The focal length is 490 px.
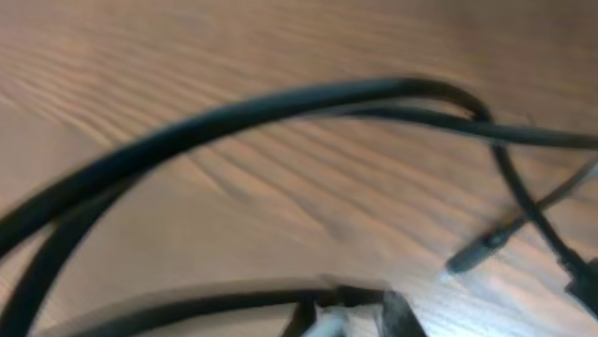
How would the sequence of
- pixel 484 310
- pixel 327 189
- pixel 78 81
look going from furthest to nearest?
pixel 78 81, pixel 327 189, pixel 484 310

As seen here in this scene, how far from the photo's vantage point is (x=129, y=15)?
42.3cm

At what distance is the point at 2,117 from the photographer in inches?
21.06

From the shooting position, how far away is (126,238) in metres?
0.400

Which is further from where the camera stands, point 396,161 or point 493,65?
point 396,161

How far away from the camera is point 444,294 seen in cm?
24.7

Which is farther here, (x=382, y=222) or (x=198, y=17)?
(x=198, y=17)

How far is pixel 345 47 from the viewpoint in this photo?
0.297m

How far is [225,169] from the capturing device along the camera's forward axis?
34.4cm

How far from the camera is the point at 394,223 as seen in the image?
0.876ft

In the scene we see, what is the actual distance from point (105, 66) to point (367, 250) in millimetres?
294

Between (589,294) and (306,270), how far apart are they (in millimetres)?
156

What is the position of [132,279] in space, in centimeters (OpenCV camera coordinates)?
(-12.9, 8.7, 39.1)

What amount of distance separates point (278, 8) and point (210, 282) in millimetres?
193

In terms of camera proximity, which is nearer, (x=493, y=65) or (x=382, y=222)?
(x=493, y=65)

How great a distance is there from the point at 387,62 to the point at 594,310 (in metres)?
0.166

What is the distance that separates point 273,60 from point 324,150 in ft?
0.246

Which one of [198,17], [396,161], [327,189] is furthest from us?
[198,17]

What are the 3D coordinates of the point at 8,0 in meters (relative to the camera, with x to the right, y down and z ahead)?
(-0.309, -0.179, 0.548)

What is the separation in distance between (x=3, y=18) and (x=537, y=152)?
561 mm

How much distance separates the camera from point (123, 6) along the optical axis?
43.0 centimetres

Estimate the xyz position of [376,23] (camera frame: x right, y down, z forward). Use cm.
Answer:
(4.6, -8.6, 28.5)

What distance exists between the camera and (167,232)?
37.3 cm
